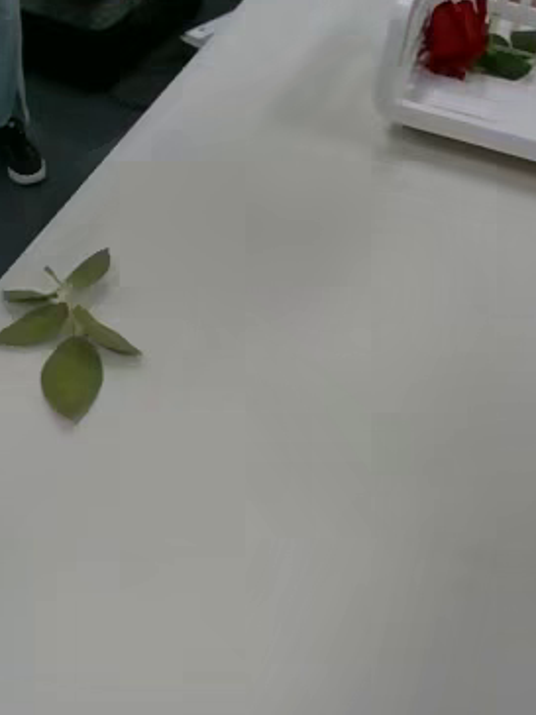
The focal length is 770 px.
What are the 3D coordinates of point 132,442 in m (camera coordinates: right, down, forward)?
(-0.091, 0.058, 0.512)

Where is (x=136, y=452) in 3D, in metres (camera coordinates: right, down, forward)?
(-0.088, 0.064, 0.507)

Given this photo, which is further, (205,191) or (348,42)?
(348,42)

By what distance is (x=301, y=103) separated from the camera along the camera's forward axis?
0.845m

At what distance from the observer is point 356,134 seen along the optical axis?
2.677 feet

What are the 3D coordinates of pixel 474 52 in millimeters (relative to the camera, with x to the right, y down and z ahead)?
(223, -332, 882)

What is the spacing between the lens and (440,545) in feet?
1.617

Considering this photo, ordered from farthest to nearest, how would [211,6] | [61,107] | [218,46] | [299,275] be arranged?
[211,6]
[61,107]
[218,46]
[299,275]

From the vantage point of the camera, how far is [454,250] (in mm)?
705

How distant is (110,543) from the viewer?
0.459 meters

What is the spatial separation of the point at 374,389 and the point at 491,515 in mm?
124

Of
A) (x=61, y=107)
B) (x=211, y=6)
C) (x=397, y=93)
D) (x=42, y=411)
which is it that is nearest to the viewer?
(x=42, y=411)

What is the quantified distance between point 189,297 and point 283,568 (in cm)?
24.3

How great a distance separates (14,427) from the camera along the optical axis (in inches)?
19.95

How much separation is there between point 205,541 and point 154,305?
0.694 feet

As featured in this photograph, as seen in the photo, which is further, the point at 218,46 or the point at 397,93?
the point at 218,46

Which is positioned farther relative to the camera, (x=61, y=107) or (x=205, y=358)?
(x=61, y=107)

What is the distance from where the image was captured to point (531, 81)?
925mm

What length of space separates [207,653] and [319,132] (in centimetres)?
56.0

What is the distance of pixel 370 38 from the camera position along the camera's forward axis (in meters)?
0.976

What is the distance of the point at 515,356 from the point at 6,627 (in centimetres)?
42.7

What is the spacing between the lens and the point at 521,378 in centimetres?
60.8

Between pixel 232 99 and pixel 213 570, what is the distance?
55.0cm
